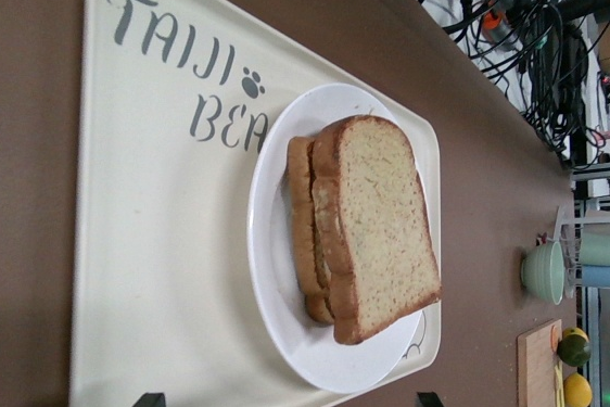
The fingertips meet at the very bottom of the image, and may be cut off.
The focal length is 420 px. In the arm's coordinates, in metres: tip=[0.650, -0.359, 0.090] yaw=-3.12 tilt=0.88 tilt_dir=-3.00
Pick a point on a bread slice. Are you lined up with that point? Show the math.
Bread slice: at (371, 216)
Going straight down, the gripper lands at: (163, 362)
Offset right in the picture ≈ 0.130 m
Offset up in the picture ≈ 0.080 m
Picture right, in the arm's axes = (cos(yaw), sin(yaw)) = (cos(-3.12), sin(-3.12)) = (-1.000, -0.022)
Picture up, in the arm's axes = (-sin(yaw), cos(yaw)) = (0.022, -1.000)
Move = offset right × picture right + offset up × picture up = 0.130 × (-1.000, -0.022) + 0.080 × (0.022, -1.000) = (-0.128, -0.083) m
Goal = tip + move = (0.650, -0.359) + (-0.128, -0.083) = (0.522, -0.442) m
Distance to move = √((-0.128)² + (-0.083)²) = 0.153 m
Lined up (within 0.02 m)? 0.153 ≥ 0.02, so no
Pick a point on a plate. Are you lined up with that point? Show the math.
Plate: at (332, 367)
Going straight down, the gripper lands at: (163, 362)
Offset right in the picture ≈ 0.140 m
Offset up in the picture ≈ -0.035 m
Picture right, in the arm's axes = (cos(yaw), sin(yaw)) = (cos(-3.12), sin(-3.12)) = (-1.000, -0.022)
Picture up, in the arm's axes = (-sin(yaw), cos(yaw)) = (0.022, -1.000)
Move = offset right × picture right + offset up × picture up = 0.140 × (-1.000, -0.022) + (-0.035) × (0.022, -1.000) = (-0.141, 0.032) m
Goal = tip + move = (0.650, -0.359) + (-0.141, 0.032) = (0.509, -0.327) m
Distance to move = √((-0.141)² + 0.032²) = 0.145 m
Lined up (within 0.02 m)? 0.145 ≥ 0.02, so no
